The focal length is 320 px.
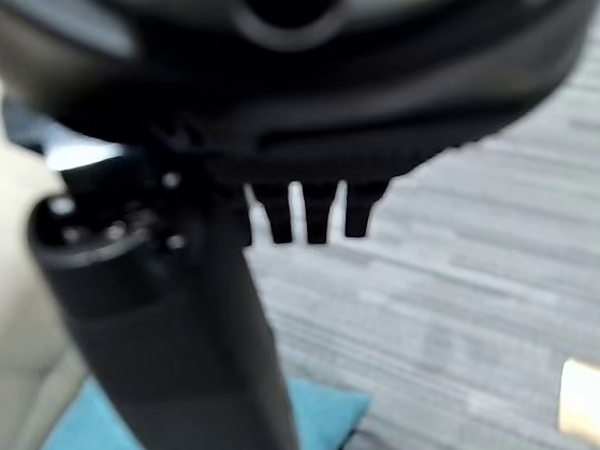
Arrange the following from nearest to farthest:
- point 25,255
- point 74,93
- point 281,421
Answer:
point 74,93 < point 281,421 < point 25,255

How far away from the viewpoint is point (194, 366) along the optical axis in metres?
0.056

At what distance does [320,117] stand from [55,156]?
41 mm

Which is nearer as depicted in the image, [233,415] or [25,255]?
[233,415]

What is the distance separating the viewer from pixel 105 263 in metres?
0.047

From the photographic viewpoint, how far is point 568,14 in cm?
4.1

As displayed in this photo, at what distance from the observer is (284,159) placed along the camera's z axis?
5.5 cm

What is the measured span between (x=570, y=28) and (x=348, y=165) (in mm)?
35

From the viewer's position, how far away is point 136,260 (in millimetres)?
47

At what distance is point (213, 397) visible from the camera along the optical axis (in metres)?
0.060

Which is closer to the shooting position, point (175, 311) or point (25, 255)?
point (175, 311)

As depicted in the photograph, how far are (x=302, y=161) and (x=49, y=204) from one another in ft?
0.136

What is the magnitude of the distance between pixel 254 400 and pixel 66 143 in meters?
0.055

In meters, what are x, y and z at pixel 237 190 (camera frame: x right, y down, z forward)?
(-0.013, -0.007, 0.067)

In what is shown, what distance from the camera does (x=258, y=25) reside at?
0.133 ft

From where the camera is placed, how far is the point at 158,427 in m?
0.061

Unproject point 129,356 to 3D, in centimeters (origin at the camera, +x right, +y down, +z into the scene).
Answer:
(-2.8, 2.2, 5.3)

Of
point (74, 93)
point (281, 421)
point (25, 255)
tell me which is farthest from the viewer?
point (25, 255)

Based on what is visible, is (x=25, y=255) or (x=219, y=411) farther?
(x=25, y=255)

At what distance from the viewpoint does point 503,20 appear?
0.039 metres

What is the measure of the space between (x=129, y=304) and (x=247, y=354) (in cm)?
2.3

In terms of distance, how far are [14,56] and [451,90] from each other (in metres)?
0.058

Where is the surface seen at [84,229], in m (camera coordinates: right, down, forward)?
(-0.034, 0.001, 0.053)
